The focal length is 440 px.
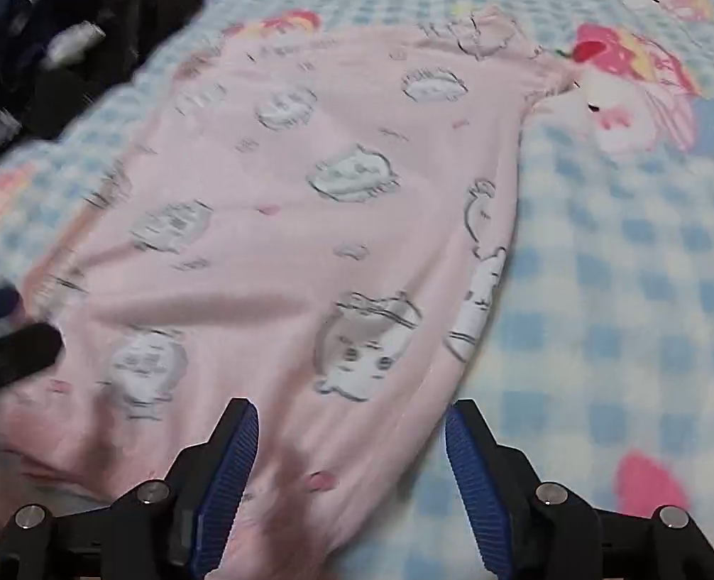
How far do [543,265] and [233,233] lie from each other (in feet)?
0.431

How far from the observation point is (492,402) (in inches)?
5.23

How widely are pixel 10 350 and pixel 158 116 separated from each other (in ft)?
0.809

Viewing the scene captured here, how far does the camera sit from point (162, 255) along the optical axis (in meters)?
0.188

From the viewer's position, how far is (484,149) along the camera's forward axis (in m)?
0.204

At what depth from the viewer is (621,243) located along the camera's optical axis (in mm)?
152

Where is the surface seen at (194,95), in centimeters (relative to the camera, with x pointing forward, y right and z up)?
(29.8, -12.5, 15.1)

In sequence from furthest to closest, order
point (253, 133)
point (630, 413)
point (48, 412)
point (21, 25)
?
point (21, 25) > point (253, 133) > point (48, 412) > point (630, 413)

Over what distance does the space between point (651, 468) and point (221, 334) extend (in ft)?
0.529

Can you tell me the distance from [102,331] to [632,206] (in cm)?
23.9

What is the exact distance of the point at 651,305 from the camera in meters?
0.135

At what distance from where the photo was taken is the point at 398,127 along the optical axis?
0.752ft

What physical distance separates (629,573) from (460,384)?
0.085m

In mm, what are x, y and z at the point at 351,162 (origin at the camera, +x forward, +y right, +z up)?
(214, -3, 64)

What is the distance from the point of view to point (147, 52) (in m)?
0.377

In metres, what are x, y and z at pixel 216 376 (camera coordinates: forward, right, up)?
(0.150, -0.051, -0.031)

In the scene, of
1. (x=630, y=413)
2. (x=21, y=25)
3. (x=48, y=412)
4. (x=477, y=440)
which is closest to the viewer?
(x=477, y=440)

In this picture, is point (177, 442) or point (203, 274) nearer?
point (177, 442)

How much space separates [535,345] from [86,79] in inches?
17.27

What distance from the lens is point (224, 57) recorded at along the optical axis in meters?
0.312

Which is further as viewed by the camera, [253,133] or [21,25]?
[21,25]

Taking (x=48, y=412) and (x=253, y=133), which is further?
(x=253, y=133)

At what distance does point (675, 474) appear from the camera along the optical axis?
0.107 meters
